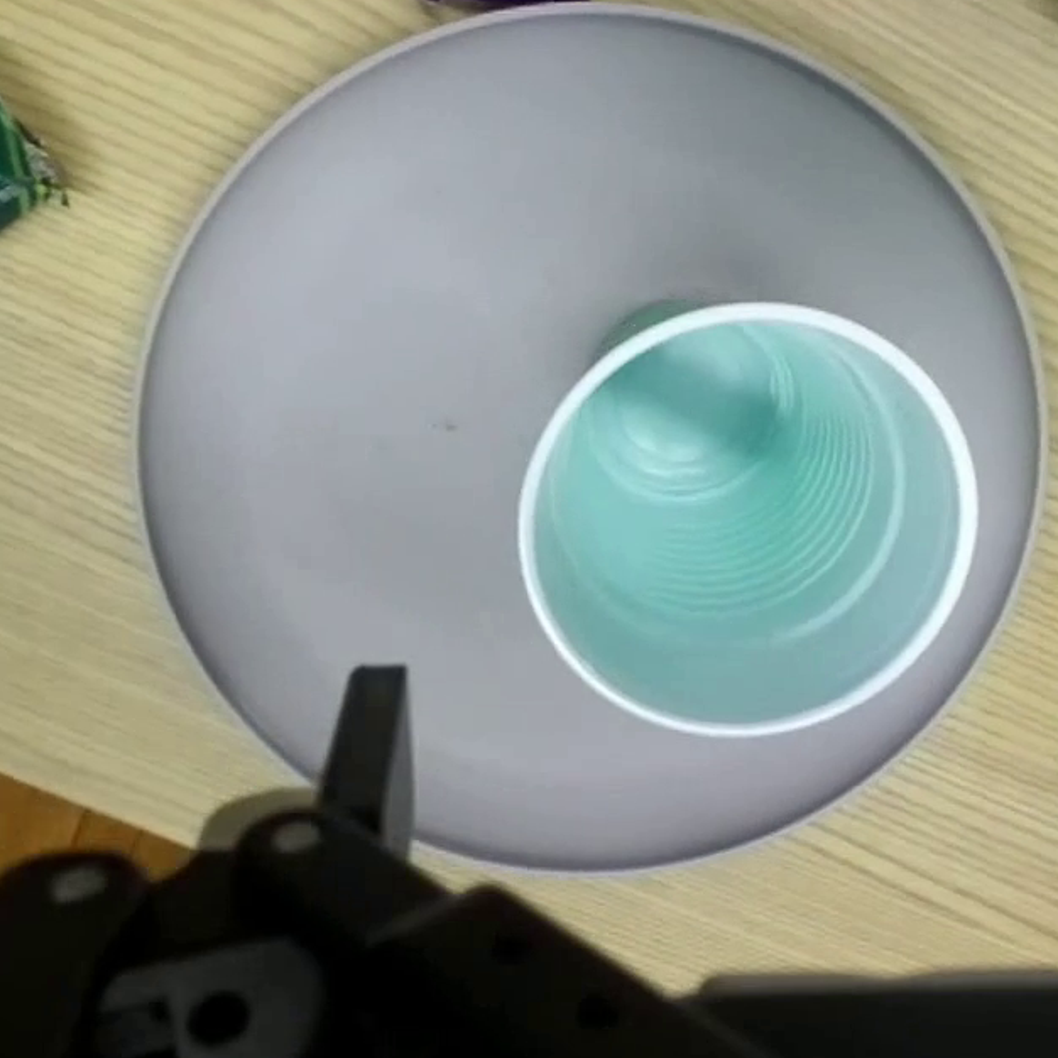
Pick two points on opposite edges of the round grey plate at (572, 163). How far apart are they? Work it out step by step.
Actual span: about 26.4 cm
Opposite edges: (199, 223), (983, 650)
Span in pixels = sqrt((983 - 199)^2 + (650 - 223)^2) = 893 px
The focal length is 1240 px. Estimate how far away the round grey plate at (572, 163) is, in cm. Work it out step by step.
Distance = focal length * actual span / span in pixels = 1240 * 26.4 / 893 = 36.7 cm
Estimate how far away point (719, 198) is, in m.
0.336
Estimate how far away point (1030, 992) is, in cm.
9.8
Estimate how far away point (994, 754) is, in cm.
40.3
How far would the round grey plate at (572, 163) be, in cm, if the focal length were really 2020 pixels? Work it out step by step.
Distance = focal length * actual span / span in pixels = 2020 * 26.4 / 893 = 59.7 cm
